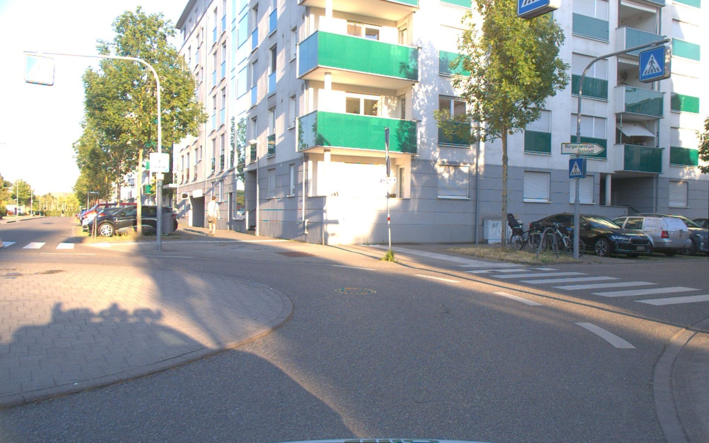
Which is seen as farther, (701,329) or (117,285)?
(117,285)

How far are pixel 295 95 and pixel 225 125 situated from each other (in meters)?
13.2

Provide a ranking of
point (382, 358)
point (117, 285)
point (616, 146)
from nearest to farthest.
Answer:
point (382, 358) < point (117, 285) < point (616, 146)

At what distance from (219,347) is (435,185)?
62.9 ft

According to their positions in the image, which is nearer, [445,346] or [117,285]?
[445,346]

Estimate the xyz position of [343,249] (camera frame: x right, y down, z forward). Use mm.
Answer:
(-612, 1095, 22113)

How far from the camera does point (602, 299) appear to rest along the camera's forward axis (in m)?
11.4

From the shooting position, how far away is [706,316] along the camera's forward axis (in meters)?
9.81

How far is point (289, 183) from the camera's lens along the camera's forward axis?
86.1ft

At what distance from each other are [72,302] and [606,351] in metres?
7.81

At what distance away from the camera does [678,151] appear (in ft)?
108

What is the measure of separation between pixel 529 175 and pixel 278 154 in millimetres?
11690

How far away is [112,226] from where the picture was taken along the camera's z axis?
28.9 meters

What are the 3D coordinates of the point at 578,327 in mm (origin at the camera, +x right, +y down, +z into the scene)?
(3148, 1503, 8600)

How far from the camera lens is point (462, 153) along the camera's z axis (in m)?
25.7

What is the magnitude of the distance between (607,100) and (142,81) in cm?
2215

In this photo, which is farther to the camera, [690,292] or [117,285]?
[690,292]

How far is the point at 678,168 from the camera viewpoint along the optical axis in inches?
1300

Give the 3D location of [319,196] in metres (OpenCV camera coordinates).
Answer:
(-1.66, -0.82, 24.21)

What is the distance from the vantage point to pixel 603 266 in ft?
60.4

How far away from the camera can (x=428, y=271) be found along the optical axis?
1608cm

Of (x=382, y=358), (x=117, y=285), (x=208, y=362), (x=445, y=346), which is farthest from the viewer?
(x=117, y=285)

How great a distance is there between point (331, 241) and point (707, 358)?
16633 mm
